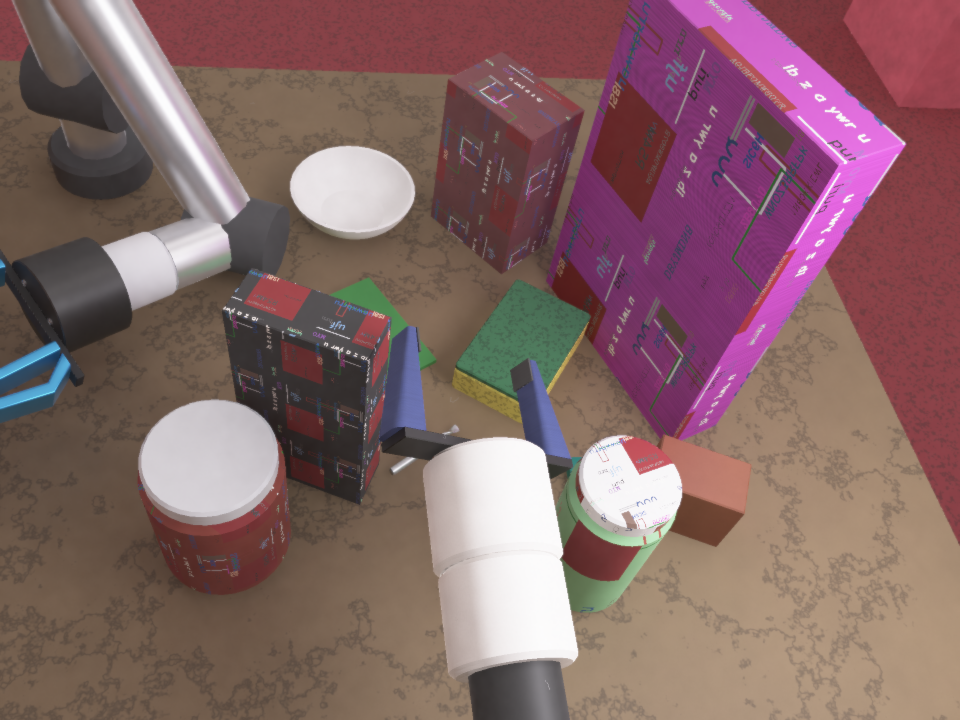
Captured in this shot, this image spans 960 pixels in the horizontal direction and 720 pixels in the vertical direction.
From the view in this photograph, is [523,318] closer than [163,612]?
No

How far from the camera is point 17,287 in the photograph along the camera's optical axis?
0.613 meters

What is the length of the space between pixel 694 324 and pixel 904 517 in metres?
0.256

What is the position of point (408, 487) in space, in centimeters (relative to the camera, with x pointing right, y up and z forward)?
(-5.4, -9.7, 65.8)

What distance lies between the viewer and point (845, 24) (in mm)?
2905

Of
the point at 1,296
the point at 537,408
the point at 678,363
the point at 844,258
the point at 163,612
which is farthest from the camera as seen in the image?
the point at 844,258

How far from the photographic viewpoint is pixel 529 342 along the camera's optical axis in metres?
0.713

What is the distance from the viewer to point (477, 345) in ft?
2.310

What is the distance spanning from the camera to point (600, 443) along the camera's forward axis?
1.763 feet

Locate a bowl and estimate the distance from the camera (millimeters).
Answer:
(352,191), 829 millimeters

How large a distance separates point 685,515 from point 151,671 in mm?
382

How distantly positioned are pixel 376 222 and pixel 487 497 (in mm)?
429

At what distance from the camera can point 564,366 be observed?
2.415 feet

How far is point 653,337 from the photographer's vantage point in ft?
2.215

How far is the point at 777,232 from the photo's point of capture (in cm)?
52.3

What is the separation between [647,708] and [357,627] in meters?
0.204

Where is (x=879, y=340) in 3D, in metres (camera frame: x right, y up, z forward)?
(0.955, 0.047, 2.073)

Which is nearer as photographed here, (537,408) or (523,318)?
(537,408)

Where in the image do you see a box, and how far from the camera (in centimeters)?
(502, 159), 70.9 centimeters
